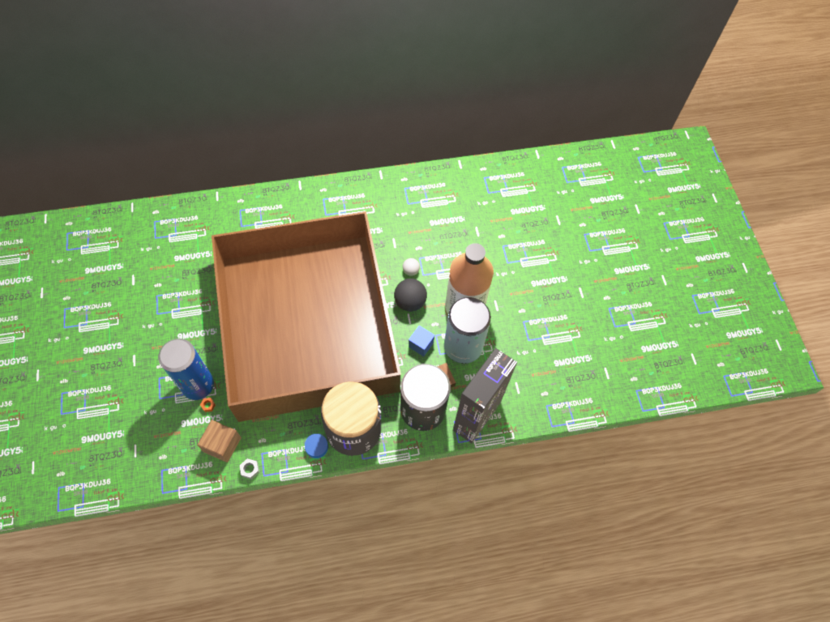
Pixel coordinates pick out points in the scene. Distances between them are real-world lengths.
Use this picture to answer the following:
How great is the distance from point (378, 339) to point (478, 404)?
0.282m

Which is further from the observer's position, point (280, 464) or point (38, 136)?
point (38, 136)

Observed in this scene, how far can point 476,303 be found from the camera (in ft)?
3.670

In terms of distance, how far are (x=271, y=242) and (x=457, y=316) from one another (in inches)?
14.66

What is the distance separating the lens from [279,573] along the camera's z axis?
6.089ft

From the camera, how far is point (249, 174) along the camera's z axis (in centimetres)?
148.3

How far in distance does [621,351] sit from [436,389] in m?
0.357

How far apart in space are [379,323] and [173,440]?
381 millimetres

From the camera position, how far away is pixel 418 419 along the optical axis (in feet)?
3.607

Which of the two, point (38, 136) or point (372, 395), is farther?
point (38, 136)

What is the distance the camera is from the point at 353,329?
122.4 centimetres

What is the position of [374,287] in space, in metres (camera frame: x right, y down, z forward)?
(-0.070, -0.042, 1.261)

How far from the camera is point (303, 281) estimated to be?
126.2cm

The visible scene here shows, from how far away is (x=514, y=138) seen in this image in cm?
153.2

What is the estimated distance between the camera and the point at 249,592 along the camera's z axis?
1.834 m

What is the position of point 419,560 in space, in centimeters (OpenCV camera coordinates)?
(1.2, 64.9, 187.9)

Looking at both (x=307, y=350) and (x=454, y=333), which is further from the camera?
(x=307, y=350)
